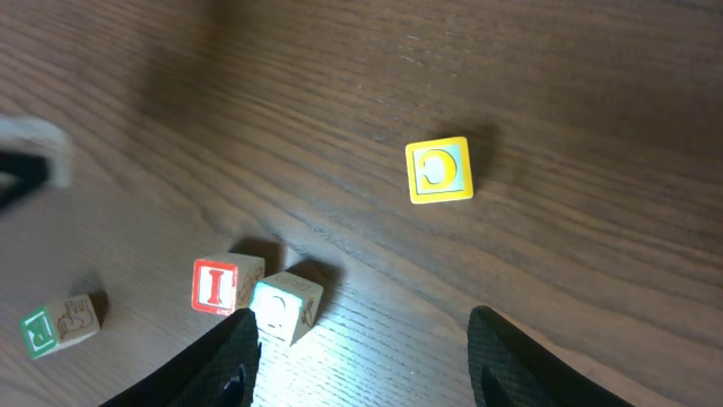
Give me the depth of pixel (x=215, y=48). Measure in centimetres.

roughly 24.9 centimetres

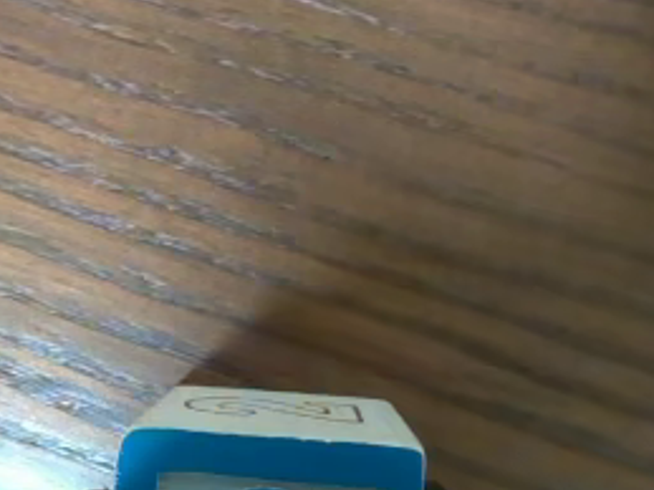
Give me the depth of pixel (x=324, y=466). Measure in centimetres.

roughly 7.8 centimetres

